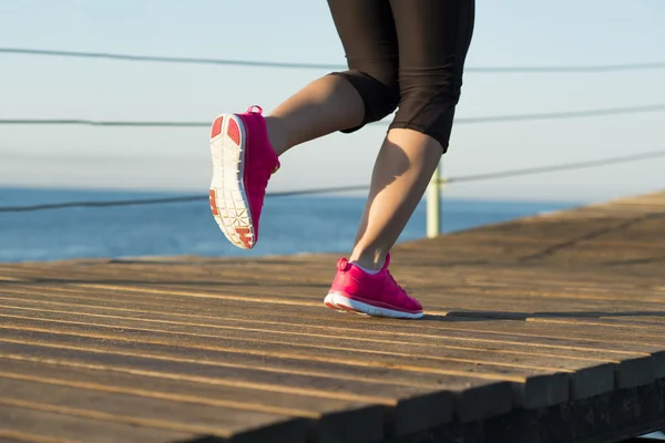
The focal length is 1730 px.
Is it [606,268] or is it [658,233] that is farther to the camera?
[658,233]

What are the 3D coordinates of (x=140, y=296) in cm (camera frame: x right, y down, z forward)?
(-35, 13, 310)

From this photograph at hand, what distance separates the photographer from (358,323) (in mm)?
2529

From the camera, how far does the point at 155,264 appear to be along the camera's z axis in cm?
452

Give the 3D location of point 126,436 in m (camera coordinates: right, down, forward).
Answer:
(-0.15, 0.16, 1.29)

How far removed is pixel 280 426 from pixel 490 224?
17.4ft

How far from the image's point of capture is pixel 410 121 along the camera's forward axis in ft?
8.41

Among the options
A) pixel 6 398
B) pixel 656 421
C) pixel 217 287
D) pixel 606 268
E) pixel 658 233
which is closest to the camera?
pixel 6 398

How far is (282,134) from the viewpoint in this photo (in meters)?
2.50

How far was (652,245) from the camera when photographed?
19.3 ft

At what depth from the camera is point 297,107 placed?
253 cm

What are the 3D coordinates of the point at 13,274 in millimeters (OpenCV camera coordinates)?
(-685, 113, 3713)

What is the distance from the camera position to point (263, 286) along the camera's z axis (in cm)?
362

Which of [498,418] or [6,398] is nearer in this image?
[6,398]

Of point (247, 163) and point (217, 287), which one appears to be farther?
point (217, 287)

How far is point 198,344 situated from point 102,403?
590 millimetres

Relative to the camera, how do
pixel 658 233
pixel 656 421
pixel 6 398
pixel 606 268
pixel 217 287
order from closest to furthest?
1. pixel 6 398
2. pixel 656 421
3. pixel 217 287
4. pixel 606 268
5. pixel 658 233

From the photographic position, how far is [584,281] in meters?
4.14

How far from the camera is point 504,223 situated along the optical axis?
679 cm

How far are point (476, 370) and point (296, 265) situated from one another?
2.79 meters

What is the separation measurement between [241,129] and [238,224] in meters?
0.14

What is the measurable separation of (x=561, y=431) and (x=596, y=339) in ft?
1.35

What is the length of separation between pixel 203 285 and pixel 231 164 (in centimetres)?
115
